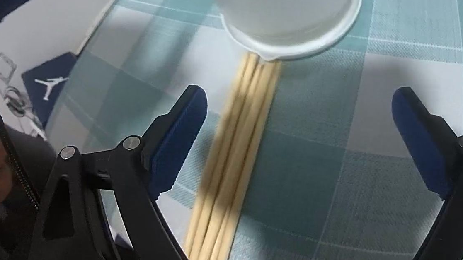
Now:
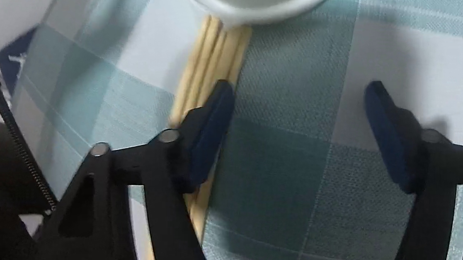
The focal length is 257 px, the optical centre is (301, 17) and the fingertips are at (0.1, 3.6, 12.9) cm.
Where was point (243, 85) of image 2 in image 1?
[276, 106]
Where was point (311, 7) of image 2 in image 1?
[330, 44]
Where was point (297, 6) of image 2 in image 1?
[318, 43]
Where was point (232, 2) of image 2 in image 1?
[266, 42]
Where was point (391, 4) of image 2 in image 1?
[395, 40]
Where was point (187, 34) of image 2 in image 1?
[229, 66]
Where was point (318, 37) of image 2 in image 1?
[335, 68]
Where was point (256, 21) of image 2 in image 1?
[286, 56]
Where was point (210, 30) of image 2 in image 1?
[249, 63]
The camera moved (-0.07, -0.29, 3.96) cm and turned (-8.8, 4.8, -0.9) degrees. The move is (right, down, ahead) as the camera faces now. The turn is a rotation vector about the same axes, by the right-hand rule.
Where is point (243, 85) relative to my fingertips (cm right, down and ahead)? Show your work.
Match in image 1: (276, 106)
Lens distortion: too large to triangulate
Depth by eye ~ 13.3 cm
Right of the camera = (x - centre x) * depth / focal length = (243 - 301) * 13.3 / 257 = -3.0 cm
Down from the camera = (y - centre y) * depth / focal length = (85 - 17) * 13.3 / 257 = 3.5 cm
From the fingertips = (right, down, depth) - fingertips = (-3.0, 3.5, 13.3) - (0.1, 3.6, 12.9) = (-3.1, -0.1, 0.4) cm
Is that point where the fingertips would close? maybe
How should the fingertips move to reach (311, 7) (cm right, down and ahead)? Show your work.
Match in image 1: (330, 44)
Lens distortion: small
Without the rotation = (330, 44) rotated by (8.8, -4.8, 0.9) degrees = (308, 5)
Shift in x = 308 - 311 = -3 px, too small to triangulate
Depth by eye ~ 14.2 cm
Right of the camera = (x - centre x) * depth / focal length = (311 - 301) * 14.2 / 257 = 0.6 cm
Down from the camera = (y - centre y) * depth / focal length = (7 - 17) * 14.2 / 257 = -0.6 cm
From the fingertips = (right, down, depth) - fingertips = (0.6, -0.6, 14.2) - (0.1, 3.6, 12.9) = (0.5, -4.2, 1.3) cm
Is that point where the fingertips would close? no
